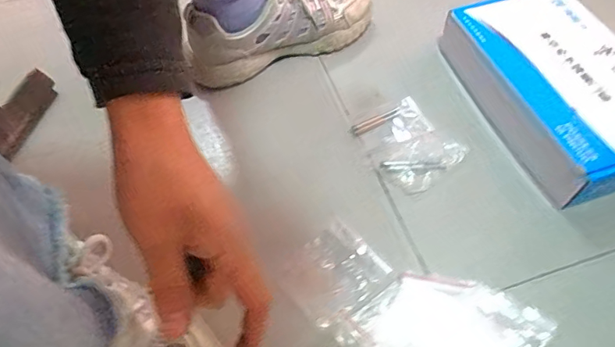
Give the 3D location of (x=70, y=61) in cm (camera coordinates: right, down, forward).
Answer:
(-28.0, -13.3, 55.8)

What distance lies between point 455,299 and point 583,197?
0.507 ft

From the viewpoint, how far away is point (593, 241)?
428 mm

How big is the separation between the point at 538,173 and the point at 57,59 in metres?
0.544

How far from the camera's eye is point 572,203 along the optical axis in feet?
1.425

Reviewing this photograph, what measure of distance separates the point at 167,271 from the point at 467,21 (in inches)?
17.37

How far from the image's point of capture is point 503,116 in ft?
1.606

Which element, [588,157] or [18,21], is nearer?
[588,157]

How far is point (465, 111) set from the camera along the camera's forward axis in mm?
544

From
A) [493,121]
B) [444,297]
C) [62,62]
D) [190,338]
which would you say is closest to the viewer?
[190,338]

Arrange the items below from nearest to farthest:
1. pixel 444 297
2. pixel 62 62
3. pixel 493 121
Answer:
pixel 444 297 → pixel 493 121 → pixel 62 62

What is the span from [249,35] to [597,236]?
1.307 ft

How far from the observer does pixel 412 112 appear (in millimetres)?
521

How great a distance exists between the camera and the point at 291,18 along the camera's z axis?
0.525 m

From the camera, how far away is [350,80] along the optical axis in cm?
56.7

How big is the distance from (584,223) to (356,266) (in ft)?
0.720

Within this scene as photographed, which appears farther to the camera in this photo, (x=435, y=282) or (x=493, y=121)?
(x=493, y=121)

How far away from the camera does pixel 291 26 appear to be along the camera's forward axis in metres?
0.535

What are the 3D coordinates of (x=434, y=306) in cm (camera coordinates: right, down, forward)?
(10.2, 10.7, 38.6)

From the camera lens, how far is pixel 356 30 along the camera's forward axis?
1.905ft

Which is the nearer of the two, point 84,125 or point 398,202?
point 398,202

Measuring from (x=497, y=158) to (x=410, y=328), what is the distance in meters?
0.215

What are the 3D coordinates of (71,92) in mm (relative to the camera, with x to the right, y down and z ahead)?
(-282, -97, 566)
